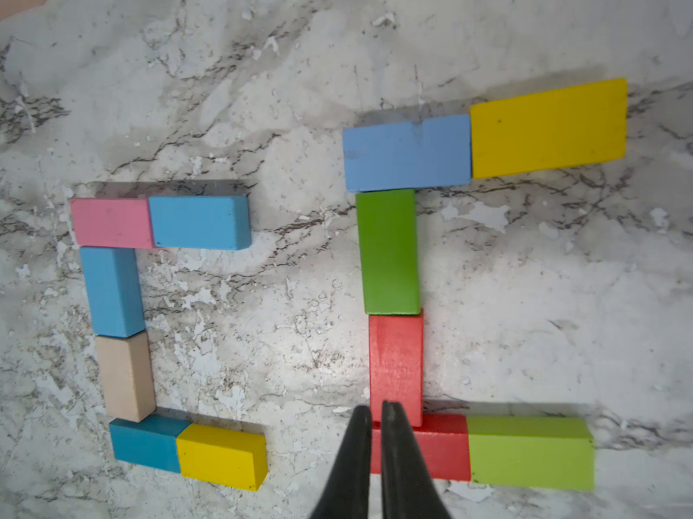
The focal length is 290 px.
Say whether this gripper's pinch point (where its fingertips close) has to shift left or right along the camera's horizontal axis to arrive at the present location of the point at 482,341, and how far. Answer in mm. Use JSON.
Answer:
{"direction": "right", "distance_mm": 67}

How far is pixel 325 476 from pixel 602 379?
0.179m

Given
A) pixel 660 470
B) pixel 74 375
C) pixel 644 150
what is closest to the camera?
pixel 644 150

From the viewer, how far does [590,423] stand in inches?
5.82

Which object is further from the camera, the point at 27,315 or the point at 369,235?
the point at 27,315

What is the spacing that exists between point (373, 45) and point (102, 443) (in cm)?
34.4

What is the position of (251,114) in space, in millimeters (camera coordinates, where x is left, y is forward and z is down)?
(53, 170, -77)

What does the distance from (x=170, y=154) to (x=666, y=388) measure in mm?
301

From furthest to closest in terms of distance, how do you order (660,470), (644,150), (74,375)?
(74,375) > (660,470) > (644,150)

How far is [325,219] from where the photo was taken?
0.169 m

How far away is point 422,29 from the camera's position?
0.137 m

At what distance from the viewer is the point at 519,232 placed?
141 millimetres

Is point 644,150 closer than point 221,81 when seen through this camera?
Yes

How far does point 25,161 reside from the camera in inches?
8.82

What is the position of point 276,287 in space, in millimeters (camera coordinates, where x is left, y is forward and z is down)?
(43, 186, 16)

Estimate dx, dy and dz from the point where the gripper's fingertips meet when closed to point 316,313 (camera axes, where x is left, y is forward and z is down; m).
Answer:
(0.026, 0.086, -0.019)

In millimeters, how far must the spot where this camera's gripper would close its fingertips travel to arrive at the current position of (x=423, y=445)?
89

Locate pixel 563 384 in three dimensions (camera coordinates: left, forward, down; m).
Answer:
(-0.117, 0.148, 0.063)

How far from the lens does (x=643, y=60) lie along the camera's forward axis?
11.5 cm

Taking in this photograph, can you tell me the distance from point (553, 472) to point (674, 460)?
64mm

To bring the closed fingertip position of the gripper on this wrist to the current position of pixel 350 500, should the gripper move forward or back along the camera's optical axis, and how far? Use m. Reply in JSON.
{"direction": "back", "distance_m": 0.035}

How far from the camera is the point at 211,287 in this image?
0.656ft

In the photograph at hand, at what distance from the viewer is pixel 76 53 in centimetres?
19.5

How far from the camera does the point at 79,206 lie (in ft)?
0.648

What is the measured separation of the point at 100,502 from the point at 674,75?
477 millimetres

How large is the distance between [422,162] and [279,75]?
0.092 metres

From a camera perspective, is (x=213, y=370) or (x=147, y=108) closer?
(x=147, y=108)
